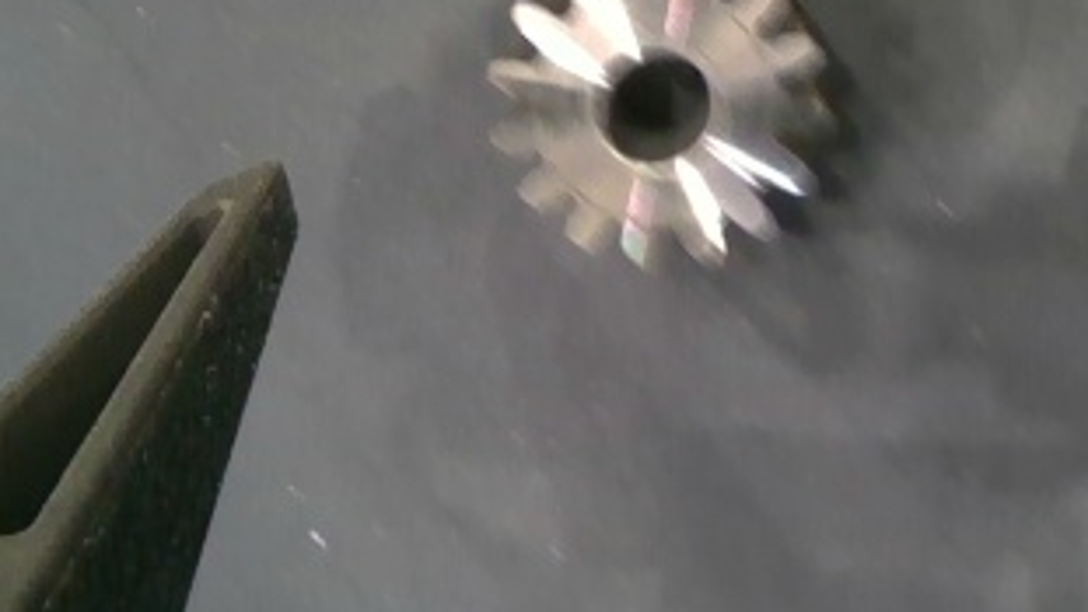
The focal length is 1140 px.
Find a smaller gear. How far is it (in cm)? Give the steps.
Location: (655, 103)
Endpoints: (512, 99), (820, 99)
Apparent size = 820 - 512 = 308 px
Real size ~ 4.0 cm
Depth = focal length * real size / apparent size = 1140 * 4.0 / 308 = 14.8 cm
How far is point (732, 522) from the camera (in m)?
0.197
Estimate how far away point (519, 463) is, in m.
0.195
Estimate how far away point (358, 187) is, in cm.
17.9
